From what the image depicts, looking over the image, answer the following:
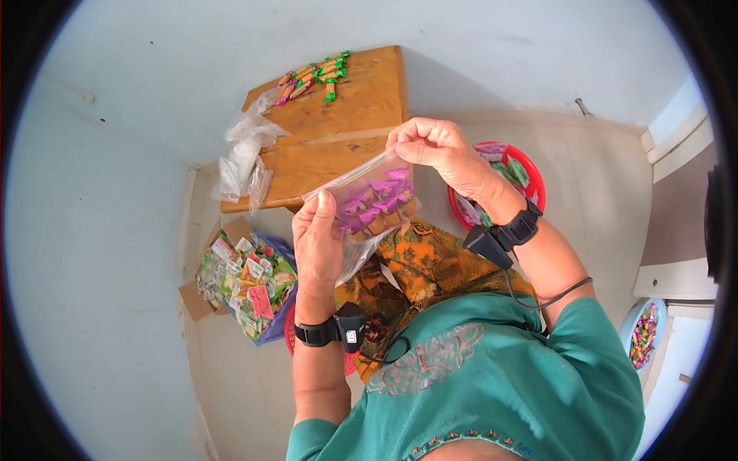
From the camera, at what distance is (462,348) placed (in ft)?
0.79

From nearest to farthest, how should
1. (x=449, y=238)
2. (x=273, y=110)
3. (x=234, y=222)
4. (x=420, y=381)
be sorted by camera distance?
(x=420, y=381) → (x=449, y=238) → (x=273, y=110) → (x=234, y=222)

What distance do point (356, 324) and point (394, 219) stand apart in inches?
6.09

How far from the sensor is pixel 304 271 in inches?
10.52

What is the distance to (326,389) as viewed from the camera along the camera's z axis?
30.1cm

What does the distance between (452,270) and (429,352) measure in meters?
0.18

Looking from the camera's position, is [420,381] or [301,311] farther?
[301,311]

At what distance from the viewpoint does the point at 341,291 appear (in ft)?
1.53

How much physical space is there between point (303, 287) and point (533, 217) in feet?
0.97

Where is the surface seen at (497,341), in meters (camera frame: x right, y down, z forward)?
(0.161, 0.141, 0.227)

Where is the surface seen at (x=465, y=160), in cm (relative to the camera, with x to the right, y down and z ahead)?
(10.9, -7.0, 23.2)

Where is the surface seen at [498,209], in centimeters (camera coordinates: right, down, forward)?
(16.4, -1.9, 25.5)

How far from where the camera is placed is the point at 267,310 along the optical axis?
822 millimetres

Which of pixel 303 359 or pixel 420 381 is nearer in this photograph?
pixel 420 381

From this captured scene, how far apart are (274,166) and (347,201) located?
413mm

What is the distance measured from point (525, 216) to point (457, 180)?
3.96 inches

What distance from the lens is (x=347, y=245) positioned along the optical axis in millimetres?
481

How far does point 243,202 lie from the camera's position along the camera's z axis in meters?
0.61

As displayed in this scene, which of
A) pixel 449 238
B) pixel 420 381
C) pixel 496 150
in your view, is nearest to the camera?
pixel 420 381

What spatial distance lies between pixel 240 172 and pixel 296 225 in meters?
0.45

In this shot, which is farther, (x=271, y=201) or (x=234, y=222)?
(x=234, y=222)

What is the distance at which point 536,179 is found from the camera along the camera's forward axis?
0.67m

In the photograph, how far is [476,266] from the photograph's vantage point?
41.1cm
